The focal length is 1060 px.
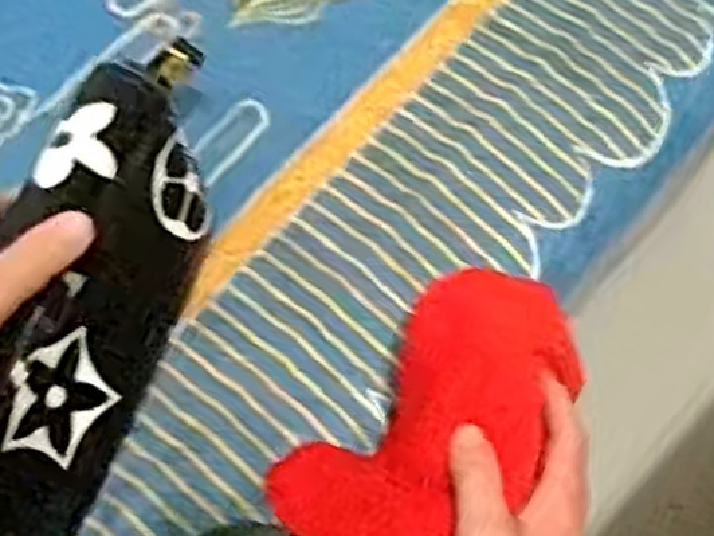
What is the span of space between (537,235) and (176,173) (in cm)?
21.9

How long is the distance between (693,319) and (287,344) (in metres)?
0.600

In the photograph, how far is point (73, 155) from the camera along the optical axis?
1.704 feet

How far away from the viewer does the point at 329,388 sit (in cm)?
60.4

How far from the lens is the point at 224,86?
721 millimetres

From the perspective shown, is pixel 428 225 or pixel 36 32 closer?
pixel 428 225

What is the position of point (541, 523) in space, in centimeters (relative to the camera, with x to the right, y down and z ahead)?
(8.5, 11.8, 48.1)

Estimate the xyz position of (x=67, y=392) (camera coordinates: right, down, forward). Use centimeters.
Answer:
(-14.3, 6.3, 54.9)

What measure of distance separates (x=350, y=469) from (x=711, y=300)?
2.095 feet

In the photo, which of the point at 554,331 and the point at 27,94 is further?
the point at 27,94

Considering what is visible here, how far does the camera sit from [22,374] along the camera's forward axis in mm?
518

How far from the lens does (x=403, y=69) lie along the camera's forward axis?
71.3 centimetres

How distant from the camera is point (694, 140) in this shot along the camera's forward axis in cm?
73.2

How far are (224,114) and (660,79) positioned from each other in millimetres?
290

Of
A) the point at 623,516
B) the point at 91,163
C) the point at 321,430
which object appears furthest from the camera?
the point at 623,516

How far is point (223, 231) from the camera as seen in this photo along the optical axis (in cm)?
66.2

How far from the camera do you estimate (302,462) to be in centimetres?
58.0

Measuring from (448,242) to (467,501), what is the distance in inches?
8.35

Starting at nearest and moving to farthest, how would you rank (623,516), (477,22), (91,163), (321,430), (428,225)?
(91,163) → (321,430) → (428,225) → (477,22) → (623,516)

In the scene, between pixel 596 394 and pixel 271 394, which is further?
pixel 596 394

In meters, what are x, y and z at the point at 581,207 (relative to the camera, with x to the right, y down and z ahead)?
(0.142, -0.038, 0.663)

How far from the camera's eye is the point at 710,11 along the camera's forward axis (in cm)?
72.5

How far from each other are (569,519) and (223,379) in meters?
0.216
